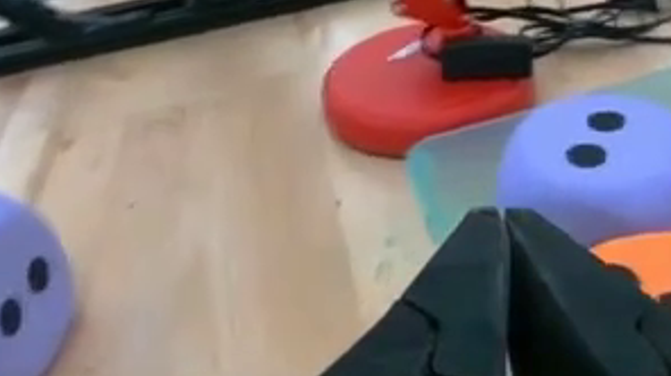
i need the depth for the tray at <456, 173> Maybe 35.0 cm.
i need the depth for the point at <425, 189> Maybe 34.7 cm.
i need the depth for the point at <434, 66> Maybe 48.6 cm.
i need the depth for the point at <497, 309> Maybe 7.2 cm.
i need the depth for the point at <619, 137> Maybe 29.0 cm.
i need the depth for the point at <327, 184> Maybe 45.1 cm.
